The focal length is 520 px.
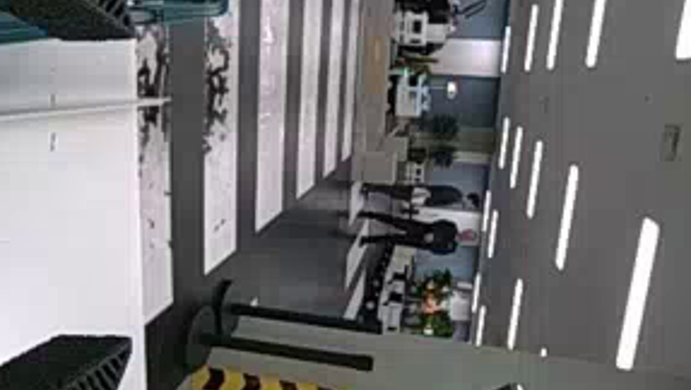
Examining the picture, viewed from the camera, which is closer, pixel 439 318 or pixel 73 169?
pixel 73 169

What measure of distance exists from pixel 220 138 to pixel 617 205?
12.282 ft

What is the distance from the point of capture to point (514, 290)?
366.76 inches

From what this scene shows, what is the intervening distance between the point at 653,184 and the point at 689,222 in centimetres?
66.9

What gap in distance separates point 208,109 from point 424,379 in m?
1.781

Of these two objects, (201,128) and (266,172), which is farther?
(266,172)

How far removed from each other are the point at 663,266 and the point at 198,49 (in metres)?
3.376

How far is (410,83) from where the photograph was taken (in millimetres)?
9303

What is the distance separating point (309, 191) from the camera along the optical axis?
4.659 metres

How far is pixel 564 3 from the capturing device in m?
7.780

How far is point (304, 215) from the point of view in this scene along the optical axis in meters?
4.563

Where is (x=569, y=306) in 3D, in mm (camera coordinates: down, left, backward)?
(1244, -2482, -5881)

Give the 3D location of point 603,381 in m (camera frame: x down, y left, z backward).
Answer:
(0.999, -1.376, -2.836)

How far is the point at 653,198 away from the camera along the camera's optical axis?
3.950m

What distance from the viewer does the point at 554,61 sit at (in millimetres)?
8013

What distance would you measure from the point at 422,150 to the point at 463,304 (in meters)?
3.681

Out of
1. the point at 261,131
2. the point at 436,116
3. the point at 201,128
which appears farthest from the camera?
the point at 436,116

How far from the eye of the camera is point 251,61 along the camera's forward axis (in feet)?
9.646

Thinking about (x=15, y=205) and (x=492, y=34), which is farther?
(x=492, y=34)

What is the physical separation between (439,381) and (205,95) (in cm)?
187.9

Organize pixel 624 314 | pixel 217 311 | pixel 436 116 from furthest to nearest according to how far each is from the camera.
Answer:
pixel 436 116, pixel 624 314, pixel 217 311

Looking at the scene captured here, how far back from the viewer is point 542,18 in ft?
30.732

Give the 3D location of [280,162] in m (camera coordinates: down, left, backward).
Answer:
(-0.231, 0.461, -3.685)
